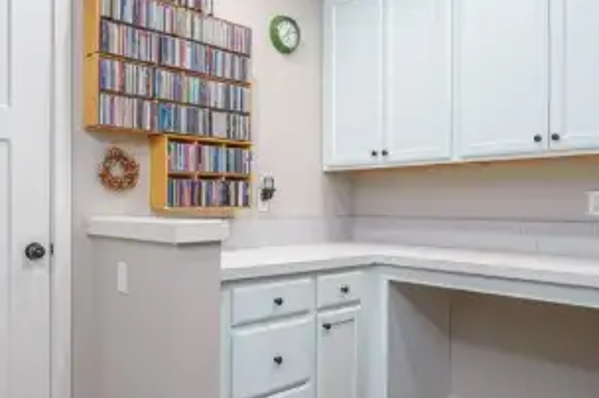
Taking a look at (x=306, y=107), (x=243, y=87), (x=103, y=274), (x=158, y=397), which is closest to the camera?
(x=158, y=397)

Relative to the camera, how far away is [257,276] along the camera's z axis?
1846 millimetres

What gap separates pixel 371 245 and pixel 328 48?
1.23 metres

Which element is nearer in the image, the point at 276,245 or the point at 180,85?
the point at 180,85

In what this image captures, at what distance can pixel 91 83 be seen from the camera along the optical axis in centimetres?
195

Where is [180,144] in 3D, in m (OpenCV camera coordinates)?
(-0.55, -0.25, 2.19)

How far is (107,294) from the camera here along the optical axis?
1880mm

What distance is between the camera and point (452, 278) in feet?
6.92

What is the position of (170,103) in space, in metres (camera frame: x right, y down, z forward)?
(-0.59, -0.43, 2.16)

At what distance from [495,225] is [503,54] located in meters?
0.88

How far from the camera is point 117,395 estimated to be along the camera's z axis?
1.81 metres

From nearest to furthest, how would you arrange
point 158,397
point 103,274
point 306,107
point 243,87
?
point 158,397, point 103,274, point 243,87, point 306,107

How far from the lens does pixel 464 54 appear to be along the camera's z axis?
2.35m

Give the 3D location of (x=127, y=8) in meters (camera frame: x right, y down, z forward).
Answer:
(-0.72, -0.79, 1.98)

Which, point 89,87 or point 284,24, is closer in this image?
point 89,87

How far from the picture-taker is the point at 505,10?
221 cm

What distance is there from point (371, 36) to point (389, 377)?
1.80 meters

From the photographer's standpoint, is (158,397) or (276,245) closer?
(158,397)

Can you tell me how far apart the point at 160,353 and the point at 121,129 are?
0.96 m

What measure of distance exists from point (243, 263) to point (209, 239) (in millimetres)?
410

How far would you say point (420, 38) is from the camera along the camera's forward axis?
8.26 feet

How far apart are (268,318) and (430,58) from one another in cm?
152

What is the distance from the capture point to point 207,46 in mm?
2295
